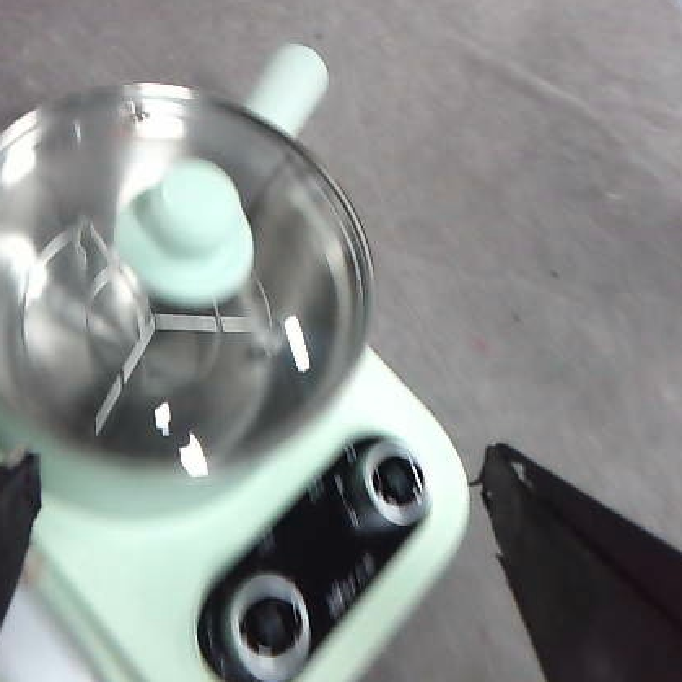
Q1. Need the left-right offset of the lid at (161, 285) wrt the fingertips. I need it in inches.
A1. Roughly 1.4 inches left.

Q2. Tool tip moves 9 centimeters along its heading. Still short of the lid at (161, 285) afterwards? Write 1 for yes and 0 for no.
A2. 1

